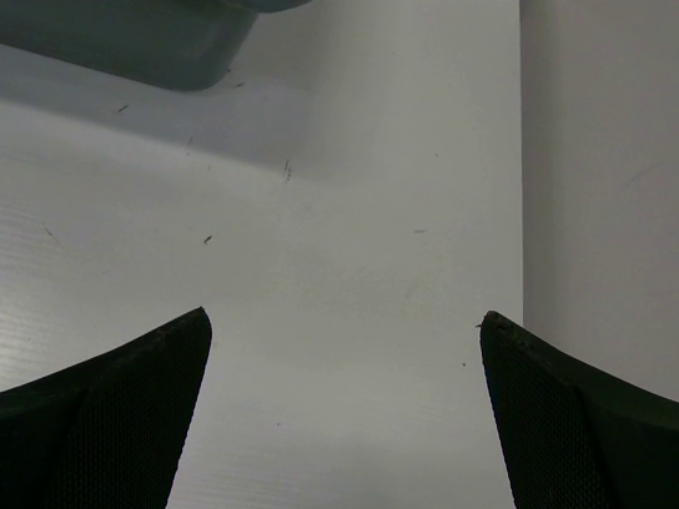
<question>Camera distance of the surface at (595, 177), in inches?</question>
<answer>17.0 inches, roughly.</answer>
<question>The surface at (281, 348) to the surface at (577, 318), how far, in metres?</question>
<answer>Looks like 0.261 metres.</answer>
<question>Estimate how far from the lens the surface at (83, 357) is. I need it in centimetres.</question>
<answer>The surface at (83, 357) sits about 28.2 centimetres away.</answer>
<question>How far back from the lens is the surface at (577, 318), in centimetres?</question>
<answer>Close to 41.6 centimetres.</answer>
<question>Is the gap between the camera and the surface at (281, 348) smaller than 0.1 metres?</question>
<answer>No</answer>
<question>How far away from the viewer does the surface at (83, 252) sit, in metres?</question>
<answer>0.297 metres.</answer>
